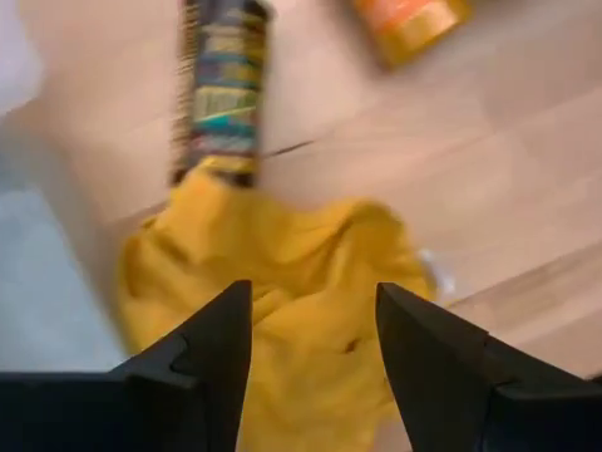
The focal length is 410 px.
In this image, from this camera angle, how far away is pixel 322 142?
258mm

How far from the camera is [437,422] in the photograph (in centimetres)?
7.5

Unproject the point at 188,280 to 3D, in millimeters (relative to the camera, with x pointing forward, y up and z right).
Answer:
(206, -28, -58)

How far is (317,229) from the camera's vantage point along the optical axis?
0.723 ft

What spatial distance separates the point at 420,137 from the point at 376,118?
1.21 inches

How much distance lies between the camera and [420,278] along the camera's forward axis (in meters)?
0.246

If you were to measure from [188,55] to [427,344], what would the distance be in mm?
182

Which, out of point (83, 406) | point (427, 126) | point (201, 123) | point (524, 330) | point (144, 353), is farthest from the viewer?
point (524, 330)

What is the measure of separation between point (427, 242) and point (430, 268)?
1.8cm

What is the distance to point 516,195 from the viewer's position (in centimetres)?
27.7

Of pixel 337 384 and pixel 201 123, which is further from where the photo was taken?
pixel 337 384

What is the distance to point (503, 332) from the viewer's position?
29.3 cm

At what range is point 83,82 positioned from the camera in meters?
0.237

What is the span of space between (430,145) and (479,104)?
0.128 ft

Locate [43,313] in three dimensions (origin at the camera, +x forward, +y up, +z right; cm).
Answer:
(25.4, -5.8, -17.1)

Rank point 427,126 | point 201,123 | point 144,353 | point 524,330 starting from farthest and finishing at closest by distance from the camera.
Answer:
point 524,330
point 427,126
point 201,123
point 144,353

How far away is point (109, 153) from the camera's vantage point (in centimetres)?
24.5

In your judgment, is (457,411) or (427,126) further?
(427,126)

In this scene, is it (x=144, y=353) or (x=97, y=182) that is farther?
(x=97, y=182)

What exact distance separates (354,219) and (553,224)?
0.506ft

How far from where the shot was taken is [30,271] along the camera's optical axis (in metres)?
0.249

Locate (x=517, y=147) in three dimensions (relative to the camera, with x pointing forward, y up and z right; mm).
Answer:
(272, 50, 138)

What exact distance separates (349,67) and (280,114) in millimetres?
51
